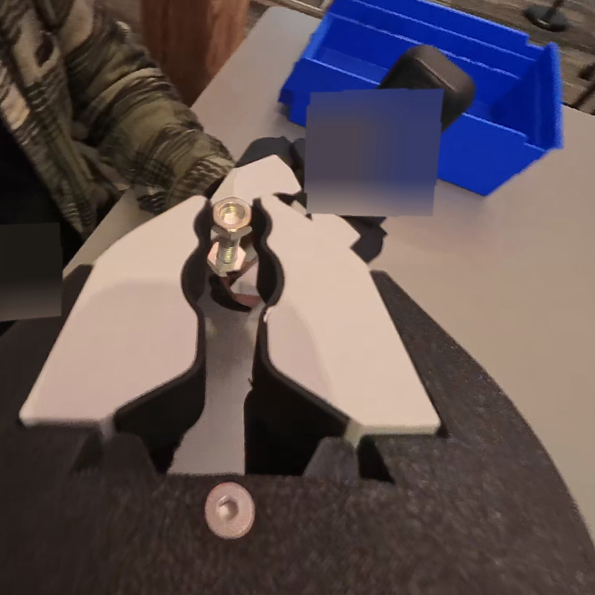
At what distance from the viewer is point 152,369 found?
7.0cm

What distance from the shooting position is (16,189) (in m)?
0.30

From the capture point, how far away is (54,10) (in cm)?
27.0

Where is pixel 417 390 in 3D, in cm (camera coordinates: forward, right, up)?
(7.6, 1.9, -1.4)

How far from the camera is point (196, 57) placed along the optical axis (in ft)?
2.46

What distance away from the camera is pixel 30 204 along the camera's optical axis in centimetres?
31.9

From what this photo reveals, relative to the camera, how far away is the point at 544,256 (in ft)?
1.67

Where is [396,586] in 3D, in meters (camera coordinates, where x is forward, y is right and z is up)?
(0.052, 0.009, -0.030)

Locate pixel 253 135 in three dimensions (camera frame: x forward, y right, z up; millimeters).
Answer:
(480, -57, 209)

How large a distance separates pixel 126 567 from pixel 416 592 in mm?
31

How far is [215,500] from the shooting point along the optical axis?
5.5 centimetres

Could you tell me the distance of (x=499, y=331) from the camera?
452mm

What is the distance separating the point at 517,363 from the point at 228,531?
1.439 feet

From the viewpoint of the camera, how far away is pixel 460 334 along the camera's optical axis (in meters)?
0.44
